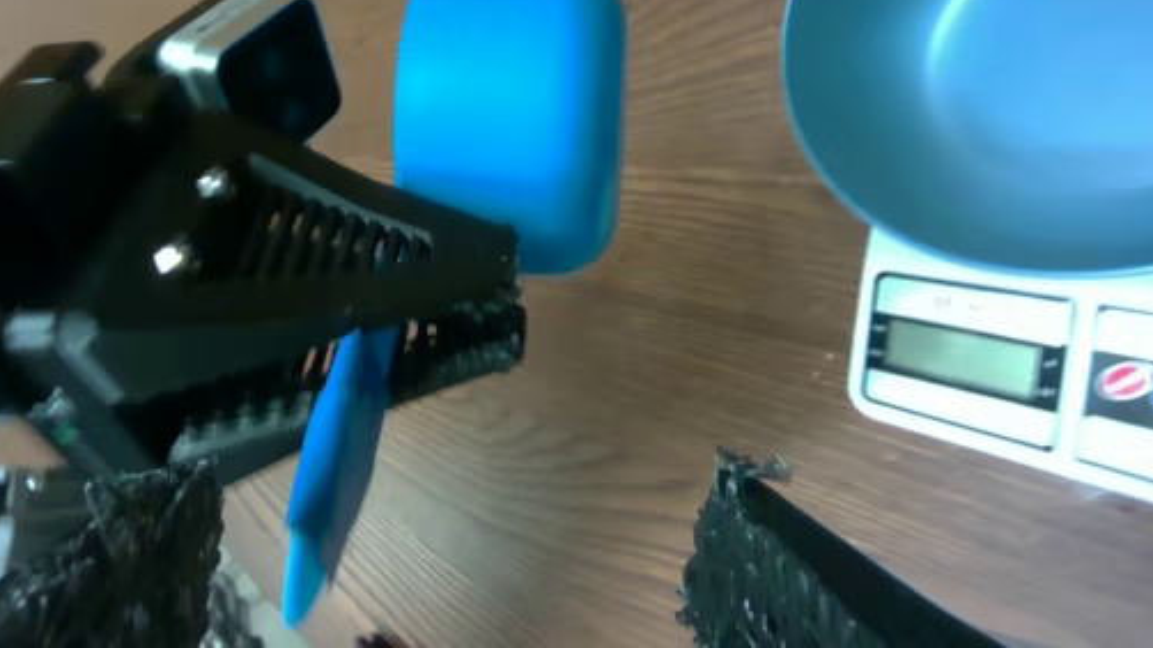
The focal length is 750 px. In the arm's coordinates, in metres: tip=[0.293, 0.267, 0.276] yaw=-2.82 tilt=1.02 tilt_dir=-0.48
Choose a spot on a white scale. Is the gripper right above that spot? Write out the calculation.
White scale: pixel (1032, 368)
Spot straight below the gripper: (1031, 443)
Error right in the picture ≈ 0.005 m
Error up in the picture ≈ 0.027 m
Picture right, in the arm's axes = (cos(yaw), sin(yaw)) = (cos(-2.82), sin(-2.82)) = (-0.949, -0.316)
Picture up, in the arm's axes = (-sin(yaw), cos(yaw)) = (0.316, -0.949)
Move = error right × picture right + error up × picture up = 0.005 × (-0.949, -0.316) + 0.027 × (0.316, -0.949) = (0.004, -0.027) m
New position = tip + move = (0.293, 0.267) + (0.004, -0.027) = (0.297, 0.240) m
Length of the move = √(0.004² + (-0.027)²) = 0.027 m
Lined up (within 0.02 m)? 0.027 ≥ 0.02, so no
